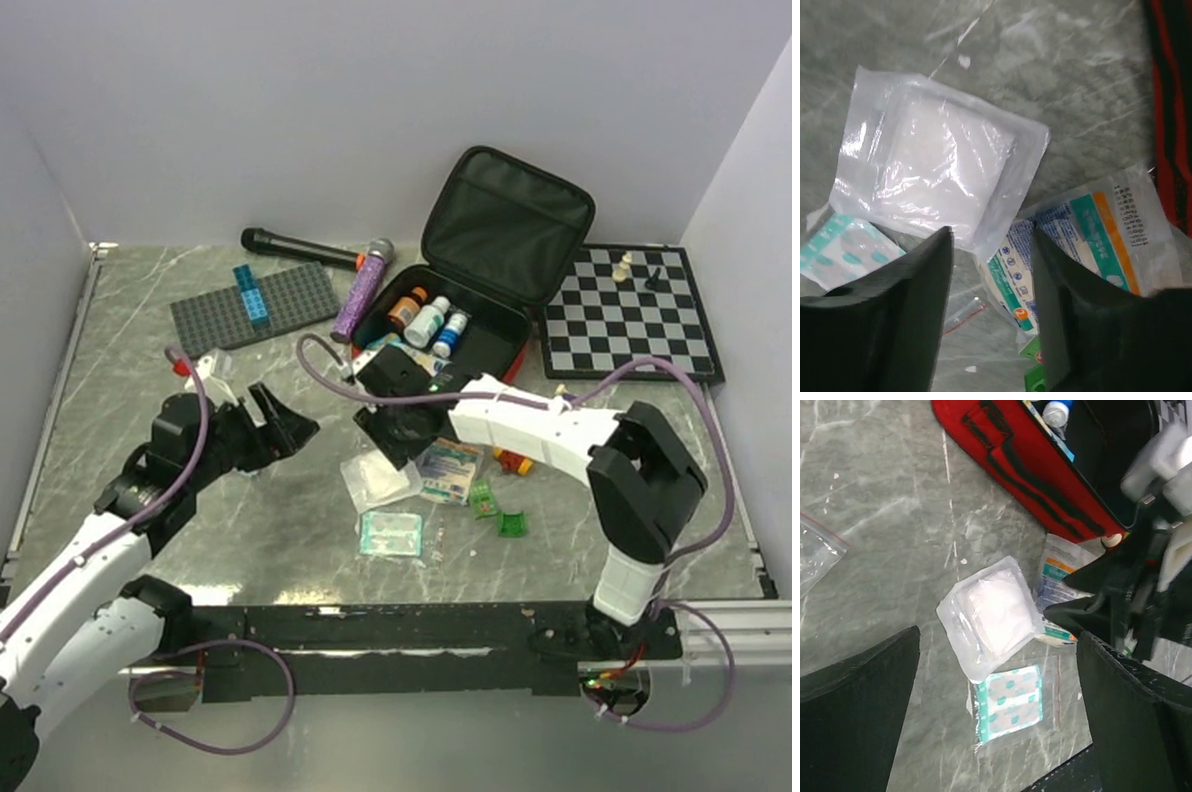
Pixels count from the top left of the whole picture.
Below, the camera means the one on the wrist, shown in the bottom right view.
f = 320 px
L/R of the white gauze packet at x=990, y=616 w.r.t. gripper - Left.
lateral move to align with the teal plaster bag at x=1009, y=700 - Right by 5 millimeters.
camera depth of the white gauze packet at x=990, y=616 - 327 millimeters.
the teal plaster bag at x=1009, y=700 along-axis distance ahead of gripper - 52 millimeters.
